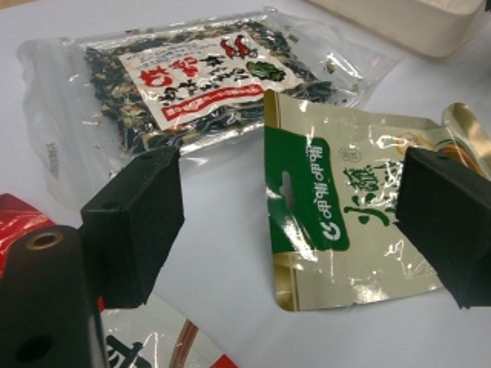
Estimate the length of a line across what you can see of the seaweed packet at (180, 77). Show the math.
True span ~ 26.8 cm
Edge pixels: (29, 131), (326, 26)
Span in pixels = sqrt((326 - 29)**2 + (131 - 26)**2) = 315 px
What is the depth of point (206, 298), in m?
0.170
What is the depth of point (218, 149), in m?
0.225
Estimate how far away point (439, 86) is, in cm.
31.8
